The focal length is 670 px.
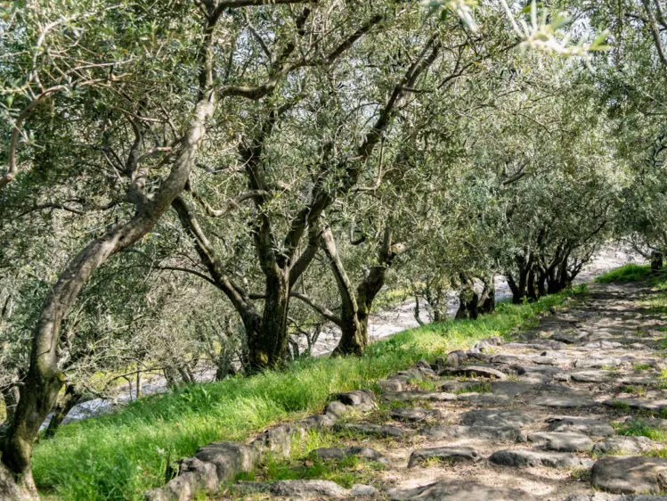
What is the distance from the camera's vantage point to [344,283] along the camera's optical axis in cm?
1387

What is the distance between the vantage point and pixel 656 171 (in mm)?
18691

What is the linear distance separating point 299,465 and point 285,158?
679cm

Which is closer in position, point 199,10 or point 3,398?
point 199,10

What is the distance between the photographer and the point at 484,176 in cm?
1747

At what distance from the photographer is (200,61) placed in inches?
354

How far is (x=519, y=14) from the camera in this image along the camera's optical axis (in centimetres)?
313

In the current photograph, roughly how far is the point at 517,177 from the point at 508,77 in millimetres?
8466

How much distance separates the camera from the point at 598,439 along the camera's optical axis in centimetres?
725

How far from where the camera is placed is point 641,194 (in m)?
25.4

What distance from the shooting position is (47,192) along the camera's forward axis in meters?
10.4

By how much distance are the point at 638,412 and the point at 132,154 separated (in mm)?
7136

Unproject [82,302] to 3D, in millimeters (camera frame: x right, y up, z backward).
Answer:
(-5305, -1096, -14533)

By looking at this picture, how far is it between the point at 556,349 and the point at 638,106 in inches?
241

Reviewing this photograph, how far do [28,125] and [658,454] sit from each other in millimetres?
8082

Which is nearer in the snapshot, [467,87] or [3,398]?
[467,87]

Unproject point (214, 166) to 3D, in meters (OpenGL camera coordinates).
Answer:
(-1.93, 1.37, -10.97)

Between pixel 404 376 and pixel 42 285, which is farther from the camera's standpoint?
pixel 42 285

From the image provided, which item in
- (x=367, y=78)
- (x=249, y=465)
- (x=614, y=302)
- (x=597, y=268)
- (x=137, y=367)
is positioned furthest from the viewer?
(x=597, y=268)

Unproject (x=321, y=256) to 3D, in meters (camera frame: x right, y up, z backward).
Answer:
(-0.35, -0.16, -19.62)

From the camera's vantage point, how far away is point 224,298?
74.8ft

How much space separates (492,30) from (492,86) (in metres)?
1.71

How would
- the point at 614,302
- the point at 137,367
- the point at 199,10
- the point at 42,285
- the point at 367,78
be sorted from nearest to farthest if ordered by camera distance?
the point at 199,10, the point at 367,78, the point at 42,285, the point at 137,367, the point at 614,302
